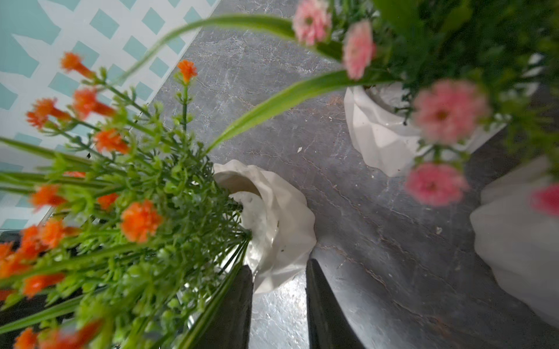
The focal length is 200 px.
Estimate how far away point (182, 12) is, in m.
0.39
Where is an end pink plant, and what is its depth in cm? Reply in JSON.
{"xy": [313, 18], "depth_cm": 4.8}
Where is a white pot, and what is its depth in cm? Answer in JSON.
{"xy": [284, 239], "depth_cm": 11.6}
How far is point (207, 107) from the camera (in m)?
0.29
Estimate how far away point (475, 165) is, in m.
0.14
